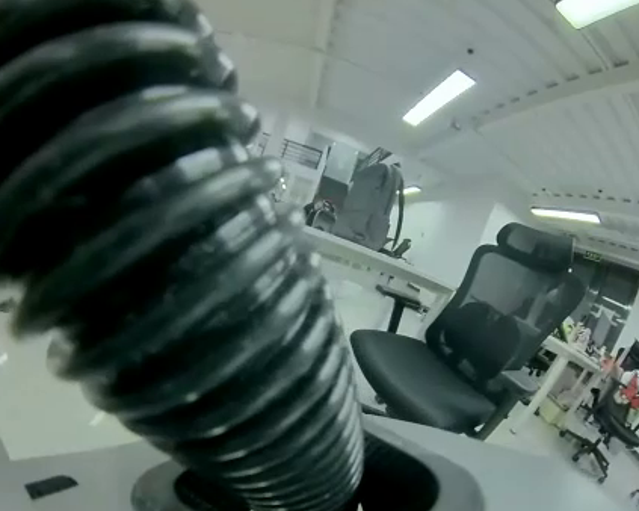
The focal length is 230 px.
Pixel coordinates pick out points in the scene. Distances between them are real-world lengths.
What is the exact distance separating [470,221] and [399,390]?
14.052 ft

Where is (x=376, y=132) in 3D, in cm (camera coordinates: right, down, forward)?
(103.5, -226.5, 404.3)

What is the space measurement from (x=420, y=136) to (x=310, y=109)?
1939mm

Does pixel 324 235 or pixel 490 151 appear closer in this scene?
pixel 324 235

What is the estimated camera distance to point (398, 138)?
3.986 m

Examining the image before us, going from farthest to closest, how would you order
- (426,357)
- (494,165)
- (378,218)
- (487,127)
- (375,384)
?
(494,165)
(487,127)
(378,218)
(426,357)
(375,384)

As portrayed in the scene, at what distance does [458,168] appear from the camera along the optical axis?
3.989 metres

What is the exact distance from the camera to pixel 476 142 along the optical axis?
293.4cm

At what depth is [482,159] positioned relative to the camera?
3246 mm

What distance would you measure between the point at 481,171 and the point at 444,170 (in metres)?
0.768

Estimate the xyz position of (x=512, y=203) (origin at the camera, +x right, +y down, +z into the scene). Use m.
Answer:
(3.413, -1.079, 3.485)

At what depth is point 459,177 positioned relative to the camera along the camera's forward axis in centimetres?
433.7

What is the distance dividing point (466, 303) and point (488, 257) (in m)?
0.249

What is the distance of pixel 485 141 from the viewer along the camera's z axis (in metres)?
2.774

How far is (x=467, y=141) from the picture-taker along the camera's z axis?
302.7 centimetres

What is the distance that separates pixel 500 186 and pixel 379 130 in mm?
2312

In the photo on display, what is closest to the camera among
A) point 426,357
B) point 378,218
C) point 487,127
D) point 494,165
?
point 426,357

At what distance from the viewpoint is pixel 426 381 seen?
2.105 ft

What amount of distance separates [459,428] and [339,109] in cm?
439.6

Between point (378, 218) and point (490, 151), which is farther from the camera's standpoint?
point (490, 151)

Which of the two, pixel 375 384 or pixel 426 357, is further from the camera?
pixel 426 357

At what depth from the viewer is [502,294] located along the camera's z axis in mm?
813

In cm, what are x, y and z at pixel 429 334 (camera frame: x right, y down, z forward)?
(54.2, 36.6, 100.5)
